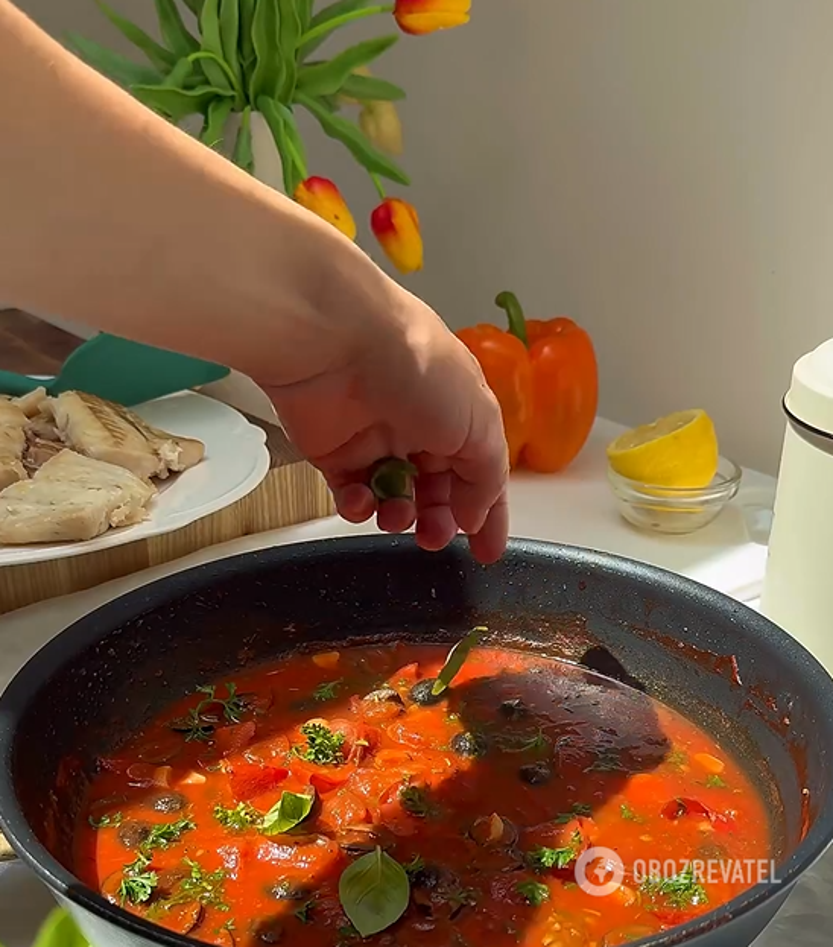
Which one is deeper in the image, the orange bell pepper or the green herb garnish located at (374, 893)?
The farther one is the orange bell pepper.
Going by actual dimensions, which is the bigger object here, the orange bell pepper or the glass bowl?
It's the orange bell pepper.
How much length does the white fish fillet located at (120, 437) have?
Roughly 8.4 cm.
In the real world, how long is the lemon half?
Estimated 6.0 cm.
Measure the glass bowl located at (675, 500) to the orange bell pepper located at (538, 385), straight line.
Close to 12.9 cm.
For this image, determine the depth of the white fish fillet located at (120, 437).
93.2 cm or so.
